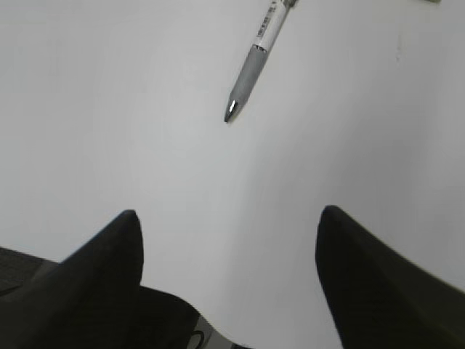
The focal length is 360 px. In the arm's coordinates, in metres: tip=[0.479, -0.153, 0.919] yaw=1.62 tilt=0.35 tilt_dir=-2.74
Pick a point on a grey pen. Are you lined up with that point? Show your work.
Grey pen: pixel (270, 28)
Going straight down, the gripper lands at: (250, 179)
Offset right in the picture ≈ 0.014 m
Offset up in the picture ≈ 0.102 m
Picture right, in the arm's axes = (cos(yaw), sin(yaw)) = (cos(1.62), sin(1.62)) = (-0.049, 0.999)
Picture up, in the arm's axes = (-sin(yaw), cos(yaw)) = (-0.999, -0.049)
Move = offset right × picture right + offset up × picture up = 0.014 × (-0.049, 0.999) + 0.102 × (-0.999, -0.049) = (-0.103, 0.009) m
New position = tip + move = (0.479, -0.153) + (-0.103, 0.009) = (0.376, -0.144) m
Length of the move = √((-0.103)² + 0.009²) = 0.103 m
Lined up (within 0.02 m)? 0.103 ≥ 0.02, so no
